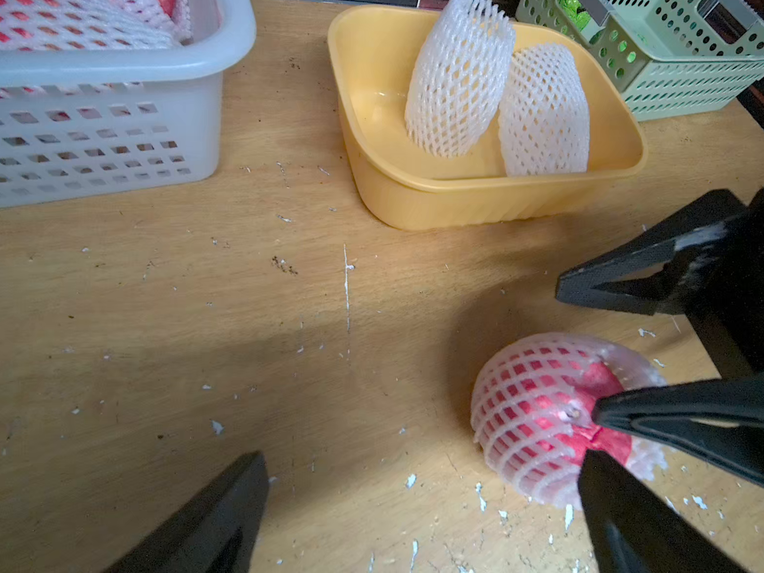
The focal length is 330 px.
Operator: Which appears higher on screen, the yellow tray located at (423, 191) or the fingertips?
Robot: the yellow tray located at (423, 191)
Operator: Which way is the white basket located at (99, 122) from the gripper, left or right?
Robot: left
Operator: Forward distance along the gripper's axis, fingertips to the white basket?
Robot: 99 mm
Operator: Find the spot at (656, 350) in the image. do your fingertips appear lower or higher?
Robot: lower
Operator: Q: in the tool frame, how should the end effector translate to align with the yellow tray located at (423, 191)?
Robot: right 4 mm, up 44 mm
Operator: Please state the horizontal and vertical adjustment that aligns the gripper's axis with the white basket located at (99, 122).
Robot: left 142 mm, up 81 mm
